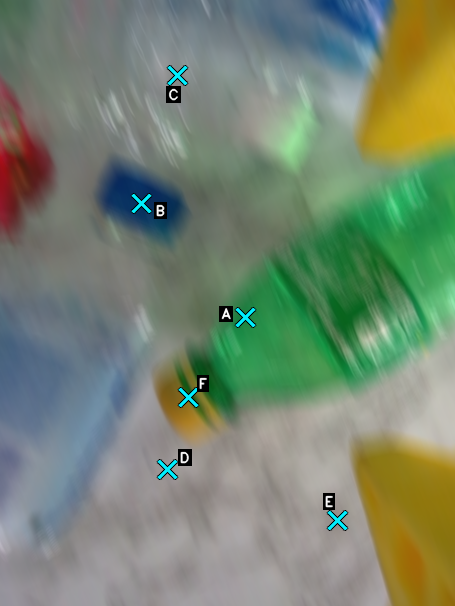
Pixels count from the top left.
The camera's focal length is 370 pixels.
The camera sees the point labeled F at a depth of 0.139m.
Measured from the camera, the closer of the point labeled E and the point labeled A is the point labeled A.
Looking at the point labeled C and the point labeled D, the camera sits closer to the point labeled C.
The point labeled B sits 0.135m from the camera.
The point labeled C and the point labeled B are 0.048m apart.
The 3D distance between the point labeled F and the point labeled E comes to 0.117m.
